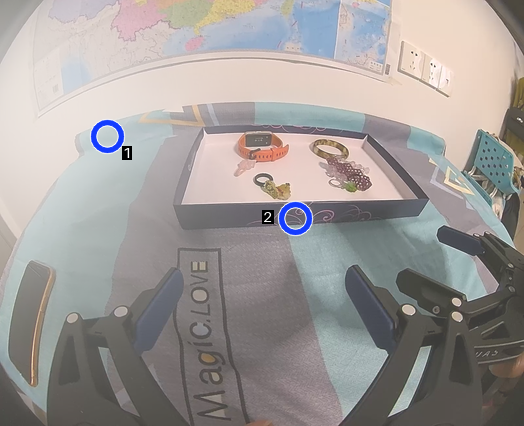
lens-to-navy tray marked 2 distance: 18.9 centimeters
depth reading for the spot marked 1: 32.0 centimeters
